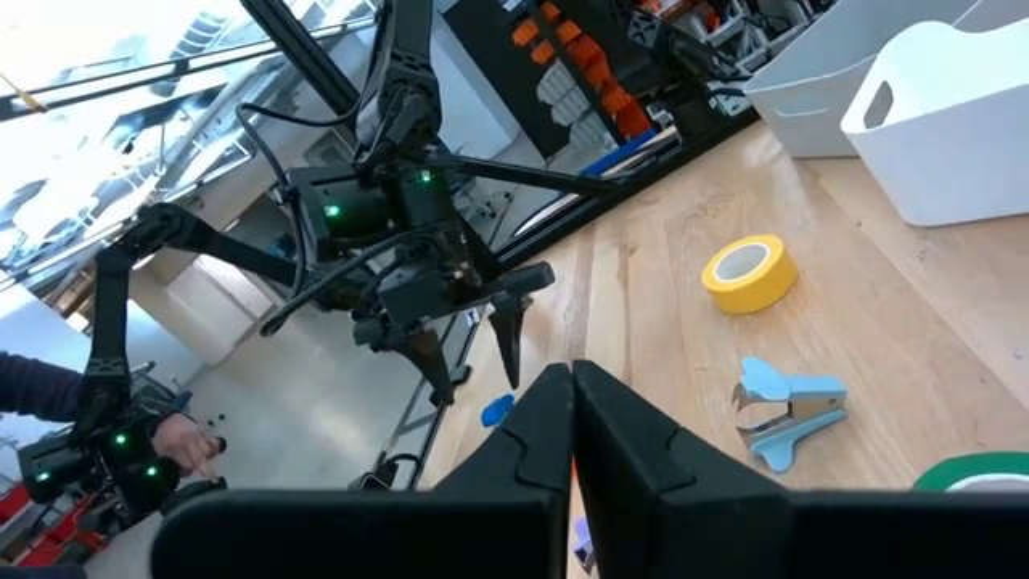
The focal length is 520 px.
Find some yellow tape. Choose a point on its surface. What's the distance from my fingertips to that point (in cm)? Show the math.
Where the fingertips would meet: pixel (567, 381), depth ≈ 10.9 cm
Yellow tape: pixel (751, 271), depth ≈ 38.5 cm
Forward = object depth - fingertip depth = 38.5 - 10.9 = 27.6 cm
Right of the fingertips ≈ 16.5 cm
Down from the fingertips ≈ -3.5 cm
Distance = sqrt(forward^2 + right^2 + down^2) = sqrt(27.6^2 + 16.5^2 + (-3.5)^2) = 32.3 cm
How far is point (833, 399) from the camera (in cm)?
26.0
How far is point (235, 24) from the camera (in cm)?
378.9
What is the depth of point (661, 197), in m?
0.646
